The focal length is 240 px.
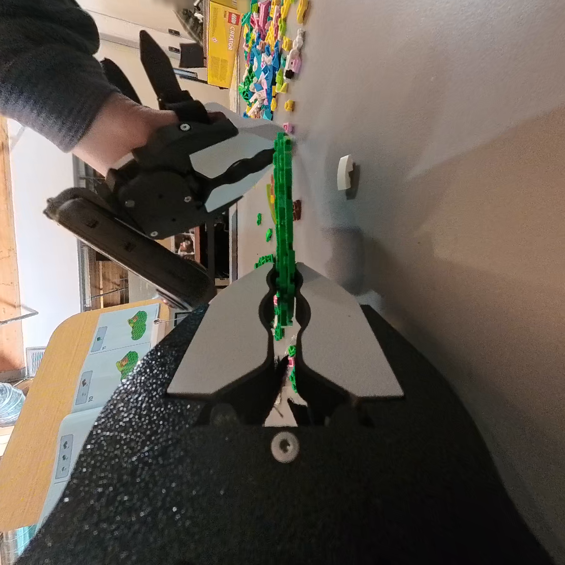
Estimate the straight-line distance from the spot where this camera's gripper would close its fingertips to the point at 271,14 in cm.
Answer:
30.1

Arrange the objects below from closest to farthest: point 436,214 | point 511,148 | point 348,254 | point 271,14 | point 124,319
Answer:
point 511,148, point 436,214, point 348,254, point 271,14, point 124,319

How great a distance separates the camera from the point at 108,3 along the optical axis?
3222mm

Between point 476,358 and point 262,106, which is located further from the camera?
point 262,106

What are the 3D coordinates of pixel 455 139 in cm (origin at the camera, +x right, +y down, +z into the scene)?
(5.6, -4.7, 7.7)

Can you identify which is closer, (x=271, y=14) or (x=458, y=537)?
(x=458, y=537)

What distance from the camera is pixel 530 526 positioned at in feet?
0.20

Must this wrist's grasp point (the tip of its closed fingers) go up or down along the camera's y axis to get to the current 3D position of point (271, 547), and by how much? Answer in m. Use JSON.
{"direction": "down", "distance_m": 0.051}

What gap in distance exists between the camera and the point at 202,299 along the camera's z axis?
15.1cm

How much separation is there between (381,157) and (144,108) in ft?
0.52

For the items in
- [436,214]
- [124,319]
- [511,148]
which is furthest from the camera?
[124,319]

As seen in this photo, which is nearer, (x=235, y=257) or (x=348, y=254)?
(x=348, y=254)

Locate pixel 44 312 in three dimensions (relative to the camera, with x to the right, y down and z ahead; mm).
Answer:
(-3211, 407, 3199)

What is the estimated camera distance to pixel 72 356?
0.46m

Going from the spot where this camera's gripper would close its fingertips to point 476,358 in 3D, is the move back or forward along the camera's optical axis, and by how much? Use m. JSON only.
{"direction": "back", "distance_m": 0.072}

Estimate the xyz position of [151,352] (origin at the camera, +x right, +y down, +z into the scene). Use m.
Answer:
(-0.042, 0.022, 0.075)

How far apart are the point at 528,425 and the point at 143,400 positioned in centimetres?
9.9

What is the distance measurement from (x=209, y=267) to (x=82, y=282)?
273.4cm

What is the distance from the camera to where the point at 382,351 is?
0.08 meters

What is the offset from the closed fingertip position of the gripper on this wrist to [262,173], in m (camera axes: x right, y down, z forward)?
(-0.020, -0.093, 0.079)

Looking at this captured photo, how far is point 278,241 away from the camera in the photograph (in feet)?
0.36

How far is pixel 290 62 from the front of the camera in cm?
20.0

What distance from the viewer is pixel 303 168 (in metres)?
0.19

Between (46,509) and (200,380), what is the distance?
0.49m

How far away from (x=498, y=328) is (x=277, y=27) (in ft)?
1.08

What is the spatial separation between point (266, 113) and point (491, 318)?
0.30 meters

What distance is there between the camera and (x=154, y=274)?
14.8 centimetres
